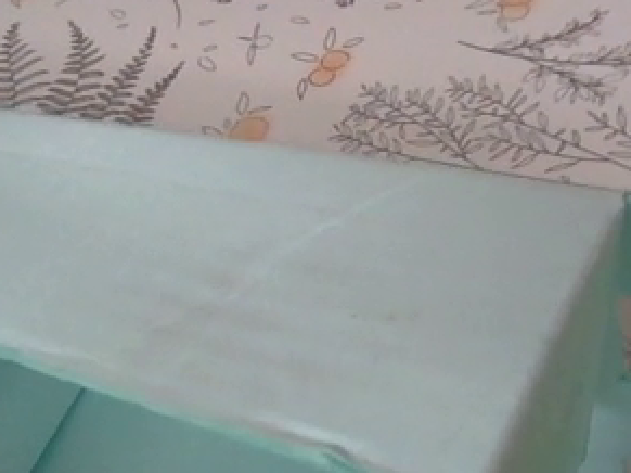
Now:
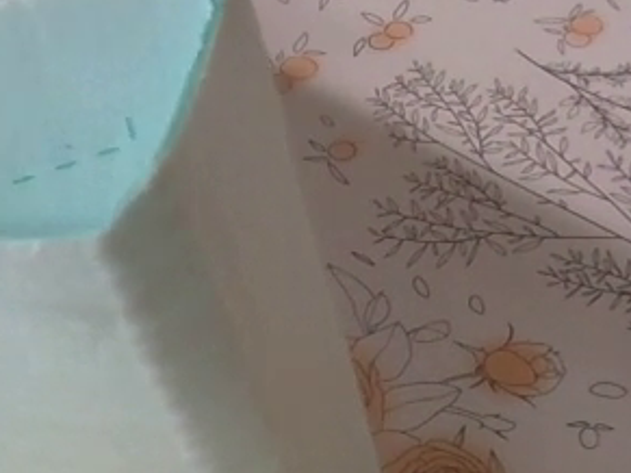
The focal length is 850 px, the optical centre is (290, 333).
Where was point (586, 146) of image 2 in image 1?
[565, 114]
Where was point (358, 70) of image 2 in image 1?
[310, 112]
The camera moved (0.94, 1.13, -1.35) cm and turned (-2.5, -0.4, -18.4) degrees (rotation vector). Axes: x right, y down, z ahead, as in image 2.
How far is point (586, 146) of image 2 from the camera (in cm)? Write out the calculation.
Match in image 1: (565, 114)
Lens distortion: small
Corrected for the turn = (565, 114) rotated by (2.5, 0.4, 18.4) degrees = (636, 175)
Shift in x = 636 − 586 = 50 px
Pixels from centre = 636 − 290 = 346 px
Depth = (focal length × move right − pixels from centre × move ahead) ÷ shift = (850 × 0.94 − 346 × (-1.35)) ÷ 50 = (799 − (-467.1)) ÷ 50 = 1266.1 ÷ 50 = 25.3 cm
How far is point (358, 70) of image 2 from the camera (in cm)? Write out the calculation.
Match in image 1: (310, 112)
Lens distortion: small
Corrected for the turn = (310, 112) rotated by (2.5, 0.4, 18.4) degrees = (392, 91)
Shift in x = 392 − 358 = 34 px
Pixels from centre = 392 − 290 = 102 px
Depth = (focal length × move right − pixels from centre × move ahead) ÷ shift = (850 × 0.94 − 102 × (-1.35)) ÷ 34 = (799 − (-137.7)) ÷ 34 = 936.7 ÷ 34 = 27.6 cm
